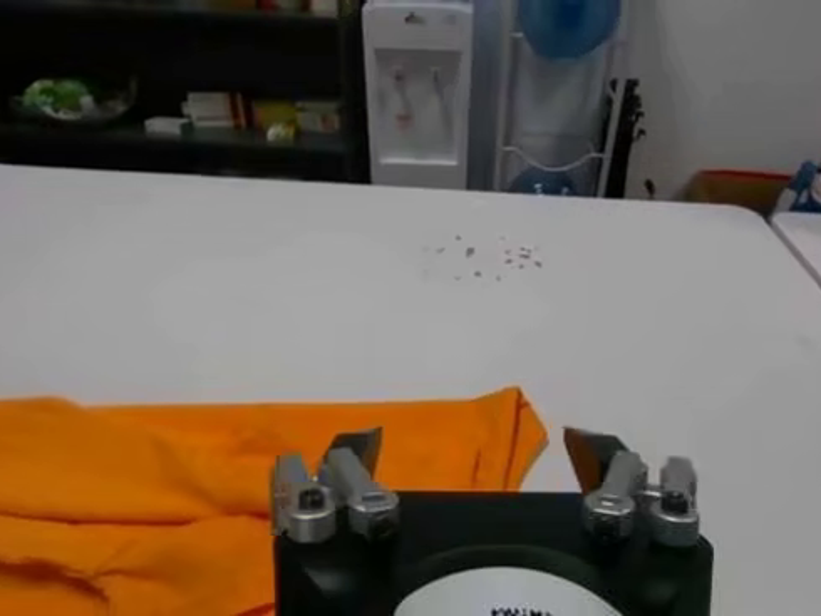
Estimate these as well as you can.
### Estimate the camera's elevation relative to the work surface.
277 mm

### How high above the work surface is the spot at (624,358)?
0 mm

